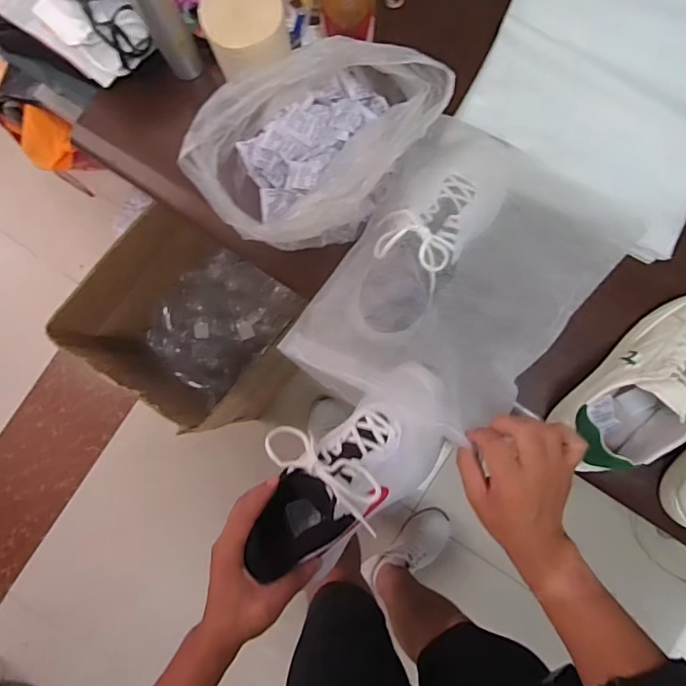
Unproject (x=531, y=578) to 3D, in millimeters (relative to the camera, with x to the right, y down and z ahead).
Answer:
(174, 218, 461)

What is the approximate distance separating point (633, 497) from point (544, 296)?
0.301 meters

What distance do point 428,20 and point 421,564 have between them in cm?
127.1

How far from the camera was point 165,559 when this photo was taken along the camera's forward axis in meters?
1.496

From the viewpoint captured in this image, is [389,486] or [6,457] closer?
[389,486]

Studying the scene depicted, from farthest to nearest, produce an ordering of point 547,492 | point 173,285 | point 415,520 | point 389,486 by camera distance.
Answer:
point 415,520 > point 173,285 > point 389,486 > point 547,492

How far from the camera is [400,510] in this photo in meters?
1.461

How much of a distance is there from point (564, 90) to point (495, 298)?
11.75 inches

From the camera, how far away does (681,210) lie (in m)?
0.623

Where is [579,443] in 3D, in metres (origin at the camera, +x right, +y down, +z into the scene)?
(0.215, 0.091, 0.452)

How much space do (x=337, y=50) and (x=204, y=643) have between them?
589mm

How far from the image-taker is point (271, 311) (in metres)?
1.125

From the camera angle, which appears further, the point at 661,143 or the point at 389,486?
the point at 661,143

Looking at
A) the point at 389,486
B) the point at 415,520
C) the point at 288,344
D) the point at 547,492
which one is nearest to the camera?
the point at 547,492

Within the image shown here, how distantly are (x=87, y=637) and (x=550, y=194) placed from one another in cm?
166.8

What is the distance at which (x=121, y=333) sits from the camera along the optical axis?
1043mm

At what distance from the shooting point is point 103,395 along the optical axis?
144.4 cm

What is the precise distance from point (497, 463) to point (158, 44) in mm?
621

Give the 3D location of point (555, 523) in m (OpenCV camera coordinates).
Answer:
(0.196, 0.167, 0.458)

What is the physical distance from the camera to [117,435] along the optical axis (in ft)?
4.728

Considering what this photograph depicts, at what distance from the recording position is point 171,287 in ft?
3.518

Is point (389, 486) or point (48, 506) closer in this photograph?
point (389, 486)

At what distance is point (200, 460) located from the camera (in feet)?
4.904
